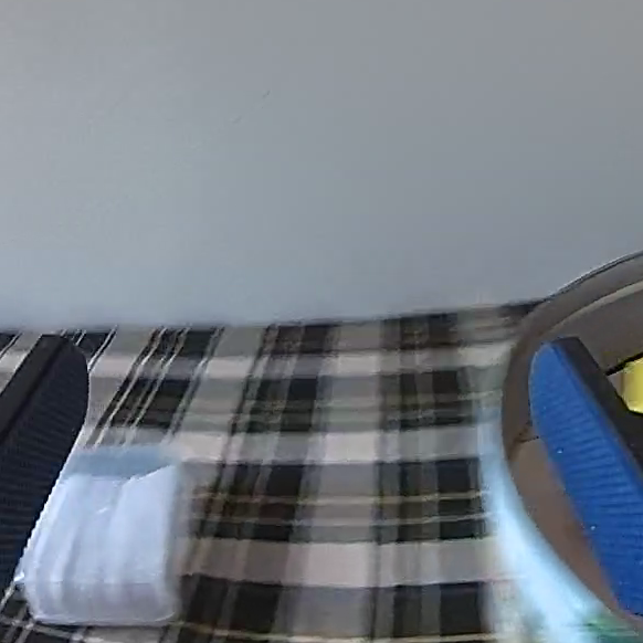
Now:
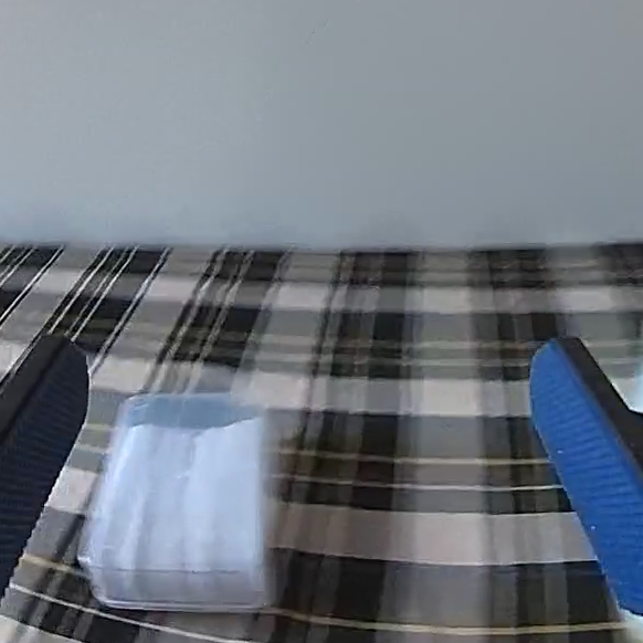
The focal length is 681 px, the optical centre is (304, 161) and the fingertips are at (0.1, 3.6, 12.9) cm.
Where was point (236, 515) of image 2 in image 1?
[148, 546]
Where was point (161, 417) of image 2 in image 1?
[97, 468]
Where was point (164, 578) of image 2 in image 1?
[86, 596]
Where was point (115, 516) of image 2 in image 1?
[49, 547]
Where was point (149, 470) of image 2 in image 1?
[81, 510]
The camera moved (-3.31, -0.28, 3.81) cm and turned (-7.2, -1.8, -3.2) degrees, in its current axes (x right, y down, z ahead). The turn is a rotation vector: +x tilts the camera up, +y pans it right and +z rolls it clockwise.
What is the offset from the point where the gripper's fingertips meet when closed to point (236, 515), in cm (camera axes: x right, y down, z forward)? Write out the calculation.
Same point in image 1: (148, 546)
Lens distortion: too large to triangulate
Estimated depth ≈ 17.8 cm
Right of the camera ≈ -2.0 cm
Down from the camera ≈ 10.3 cm
From the fingertips = (right, down, depth) − fingertips = (-2.0, 10.3, 17.8) − (0.1, 3.6, 12.9) = (-2.1, 6.7, 4.9) cm
Between the fingers? no
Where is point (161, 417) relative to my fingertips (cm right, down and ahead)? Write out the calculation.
Same point in image 1: (97, 468)
Lens distortion: too large to triangulate
Estimated depth ≈ 22.1 cm
Right of the camera ≈ -5.0 cm
Down from the camera ≈ 8.9 cm
From the fingertips = (right, down, depth) − fingertips = (-5.0, 8.9, 22.1) − (0.1, 3.6, 12.9) = (-5.1, 5.3, 9.2) cm
Between the fingers? no
